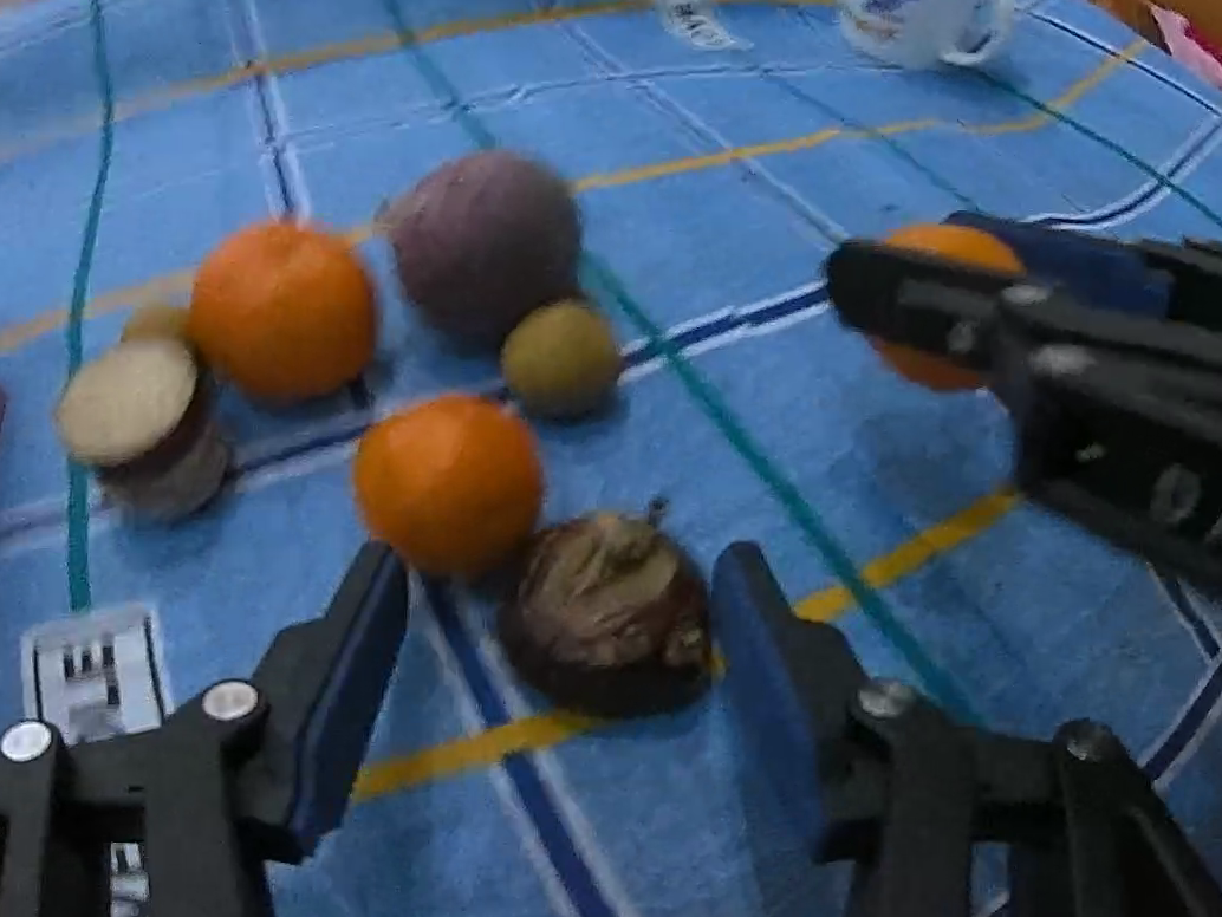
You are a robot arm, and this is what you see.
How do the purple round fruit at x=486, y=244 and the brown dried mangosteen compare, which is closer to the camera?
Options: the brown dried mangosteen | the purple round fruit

the brown dried mangosteen

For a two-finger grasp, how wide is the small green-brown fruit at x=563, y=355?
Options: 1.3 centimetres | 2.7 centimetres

2.7 centimetres

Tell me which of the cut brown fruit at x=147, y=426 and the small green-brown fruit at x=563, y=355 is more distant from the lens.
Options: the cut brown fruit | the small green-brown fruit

the small green-brown fruit

